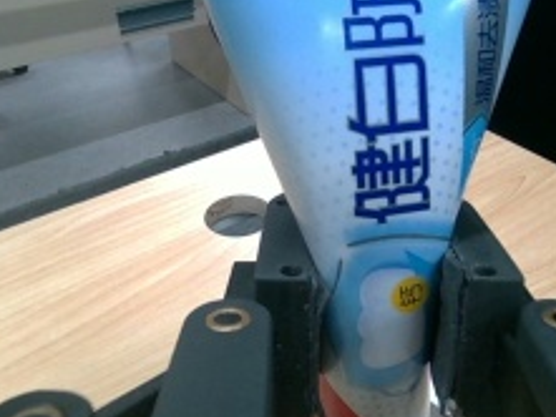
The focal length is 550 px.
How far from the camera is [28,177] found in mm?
1528

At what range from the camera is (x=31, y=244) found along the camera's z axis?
383mm

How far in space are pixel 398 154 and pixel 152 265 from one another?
30.6 cm

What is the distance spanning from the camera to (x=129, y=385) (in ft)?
0.952

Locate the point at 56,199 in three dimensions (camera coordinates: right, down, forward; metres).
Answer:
(-0.568, -0.023, 1.440)

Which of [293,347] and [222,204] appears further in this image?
[222,204]

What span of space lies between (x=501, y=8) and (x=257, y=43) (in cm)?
3.4

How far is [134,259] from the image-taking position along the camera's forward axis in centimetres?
36.8

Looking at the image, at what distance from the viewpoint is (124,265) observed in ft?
1.194

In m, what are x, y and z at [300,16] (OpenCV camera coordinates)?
(0.003, -0.026, 0.072)

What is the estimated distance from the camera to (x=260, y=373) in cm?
6.2

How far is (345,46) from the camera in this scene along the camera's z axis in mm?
73

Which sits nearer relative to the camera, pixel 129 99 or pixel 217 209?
pixel 217 209

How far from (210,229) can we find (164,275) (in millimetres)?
51

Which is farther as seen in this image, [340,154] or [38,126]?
[38,126]

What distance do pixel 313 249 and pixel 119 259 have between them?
0.306 m

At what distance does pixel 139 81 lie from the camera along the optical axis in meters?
1.999

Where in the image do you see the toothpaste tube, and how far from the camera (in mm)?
(368, 116), 75 mm
